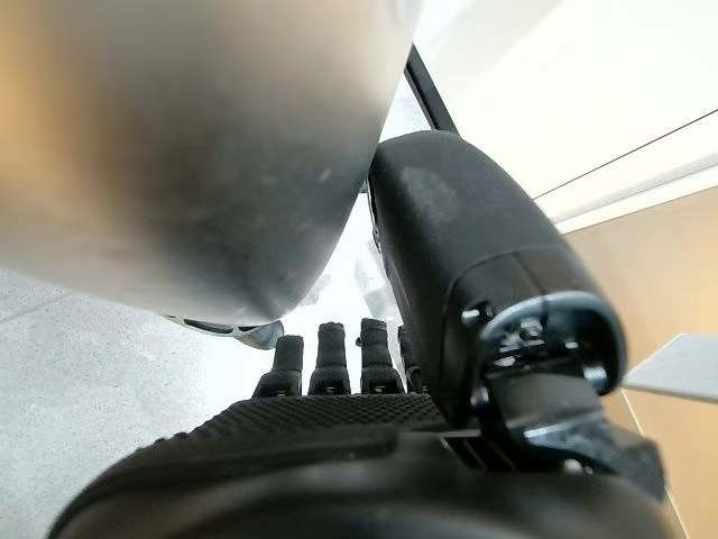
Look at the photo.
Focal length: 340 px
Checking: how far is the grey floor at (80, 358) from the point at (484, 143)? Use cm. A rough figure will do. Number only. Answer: 85
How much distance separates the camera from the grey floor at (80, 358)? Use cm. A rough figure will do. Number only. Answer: 62
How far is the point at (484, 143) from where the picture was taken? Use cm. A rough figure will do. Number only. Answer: 68
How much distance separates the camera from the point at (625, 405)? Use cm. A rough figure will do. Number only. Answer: 65
